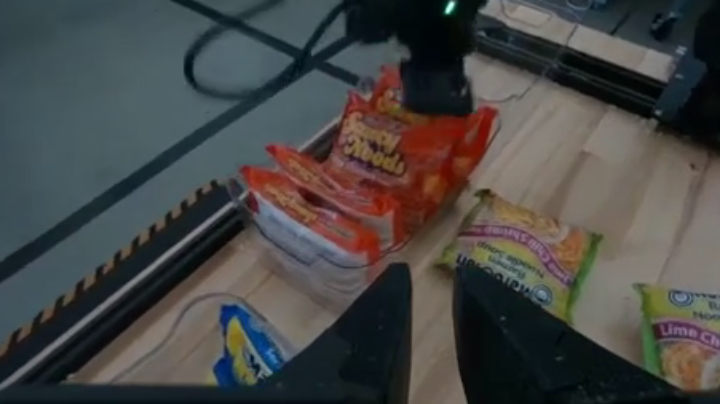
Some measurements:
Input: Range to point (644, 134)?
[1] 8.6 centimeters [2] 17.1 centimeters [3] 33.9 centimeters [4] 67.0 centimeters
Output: 4
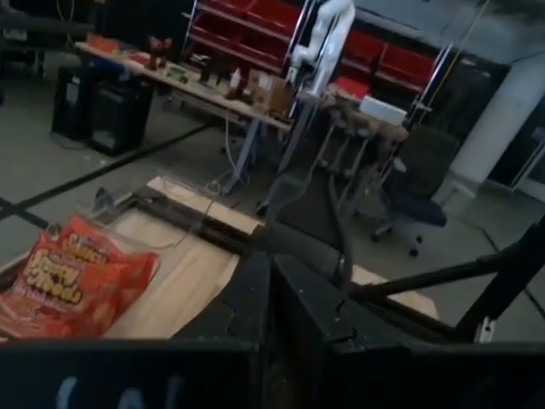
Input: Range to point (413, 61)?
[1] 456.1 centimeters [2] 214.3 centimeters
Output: 1
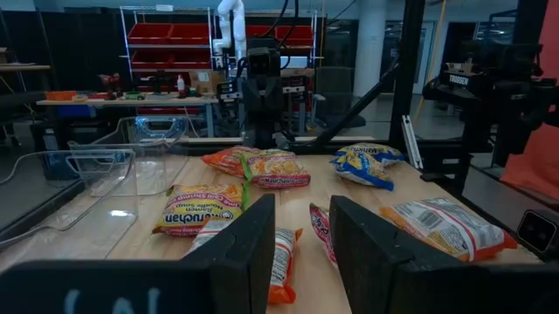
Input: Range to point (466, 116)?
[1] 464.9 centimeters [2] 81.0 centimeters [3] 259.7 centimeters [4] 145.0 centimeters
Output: 2
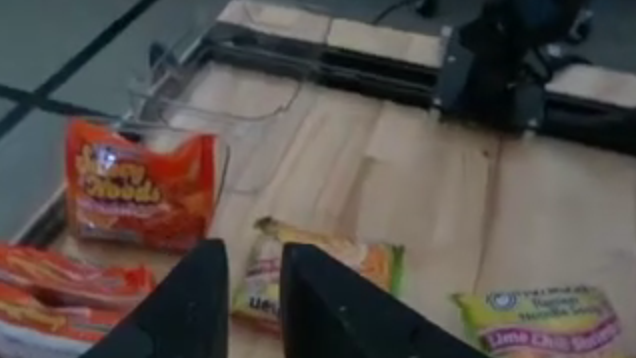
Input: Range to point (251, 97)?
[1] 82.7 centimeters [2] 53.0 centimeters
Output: 1
